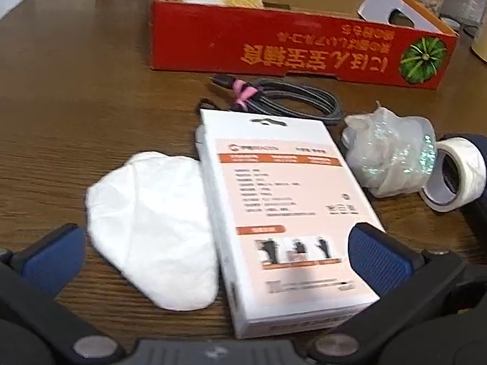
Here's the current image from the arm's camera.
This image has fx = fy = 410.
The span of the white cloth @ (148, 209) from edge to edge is 2.6 in.
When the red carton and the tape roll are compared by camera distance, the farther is the red carton.
